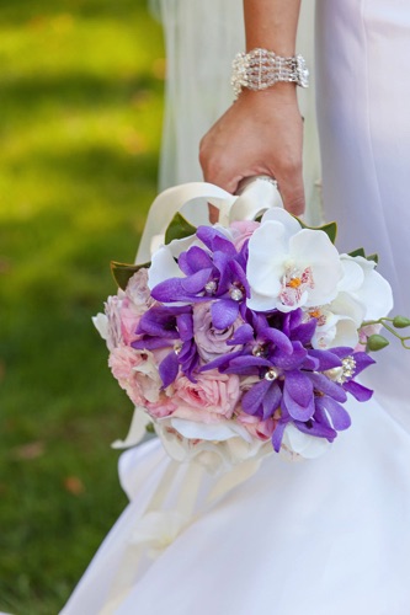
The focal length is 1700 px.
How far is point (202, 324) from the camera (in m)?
1.28
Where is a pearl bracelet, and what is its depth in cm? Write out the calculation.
Pixel: (266, 70)
Edge pixels: (233, 71), (307, 69)
Size in the image = sqrt((307 - 233)^2 + (71 - 69)^2) = 74 px
True size ≈ 6.5 cm
Distance from the camera = focal length * true size / size in the image = 1700 * 6.5 / 74 = 149.3 cm
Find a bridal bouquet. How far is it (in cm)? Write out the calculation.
Pixel: (245, 332)
Edge pixels: (110, 367), (390, 298)
Size in the image = sqrt((390 - 110)^2 + (367 - 298)^2) = 288 px
True size ≈ 22.0 cm
Distance from the camera = focal length * true size / size in the image = 1700 * 22.0 / 288 = 129.9 cm
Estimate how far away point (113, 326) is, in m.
1.36
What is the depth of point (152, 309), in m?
1.31
